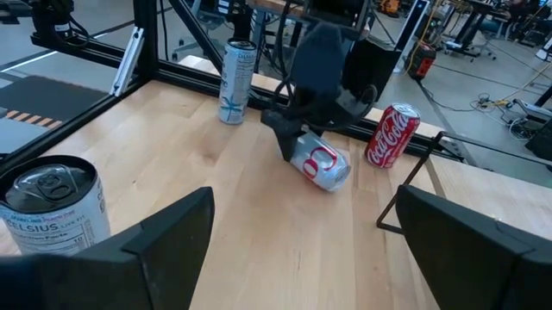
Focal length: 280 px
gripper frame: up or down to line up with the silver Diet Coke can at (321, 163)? Down
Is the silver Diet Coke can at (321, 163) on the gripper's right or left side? Right
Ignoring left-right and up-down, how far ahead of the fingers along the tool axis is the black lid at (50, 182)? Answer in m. 0.071 m
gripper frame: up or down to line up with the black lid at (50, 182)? Down
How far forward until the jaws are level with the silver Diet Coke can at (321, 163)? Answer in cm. 30.5 cm
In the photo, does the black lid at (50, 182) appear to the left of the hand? Yes
